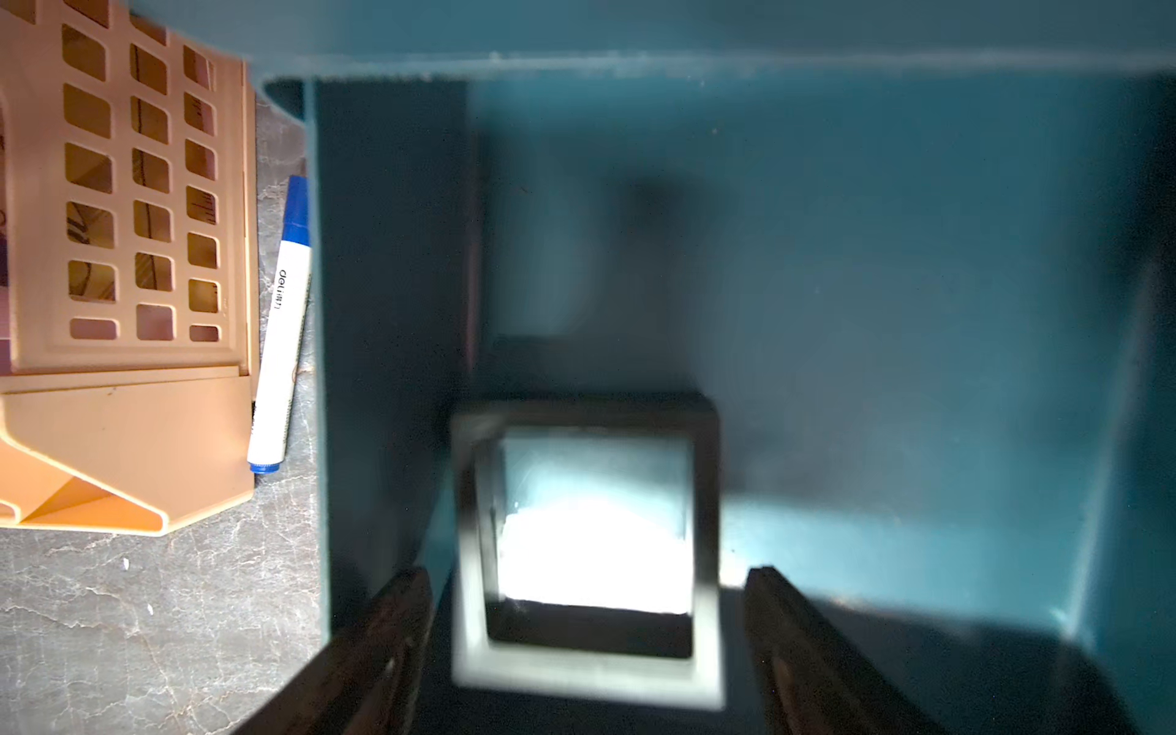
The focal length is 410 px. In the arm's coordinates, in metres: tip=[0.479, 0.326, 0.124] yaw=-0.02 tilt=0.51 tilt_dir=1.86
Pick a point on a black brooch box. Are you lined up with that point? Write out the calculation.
Black brooch box: at (585, 547)
Spot straight below the gripper: (599, 539)
Offset right in the image: about -0.005 m
Offset up in the image: about -0.003 m
Image right, in the arm's axes = (cos(yaw), sin(yaw)) = (cos(-0.02), sin(-0.02)) = (1.000, -0.020)
Image up, in the arm's axes = (-sin(yaw), cos(yaw)) = (0.020, 1.000)
Move = offset right * image right + offset up * image up = -0.005 * (1.000, -0.020) + (-0.003) * (0.020, 1.000) = (-0.005, -0.003) m
Goal = tip + move = (0.479, 0.326) + (-0.005, -0.003) = (0.474, 0.323) m
Length of the move = sqrt((-0.005)^2 + (-0.003)^2) = 0.006 m
Lined up (within 0.02 m)? 0.006 < 0.02, so yes
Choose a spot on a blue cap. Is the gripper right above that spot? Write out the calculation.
Blue cap: at (297, 212)
Spot straight below the gripper: (599, 539)
Offset right in the image: about -0.162 m
Offset up in the image: about 0.121 m
Image right, in the arm's axes = (cos(yaw), sin(yaw)) = (cos(-0.02), sin(-0.02)) = (1.000, -0.020)
Image up, in the arm's axes = (-sin(yaw), cos(yaw)) = (0.020, 1.000)
Move = offset right * image right + offset up * image up = -0.162 * (1.000, -0.020) + 0.121 * (0.020, 1.000) = (-0.160, 0.124) m
Goal = tip + move = (0.479, 0.326) + (-0.160, 0.124) = (0.319, 0.450) m
Length of the move = sqrt((-0.160)^2 + 0.124^2) = 0.202 m
Lined up (within 0.02 m)? 0.202 >= 0.02, so no
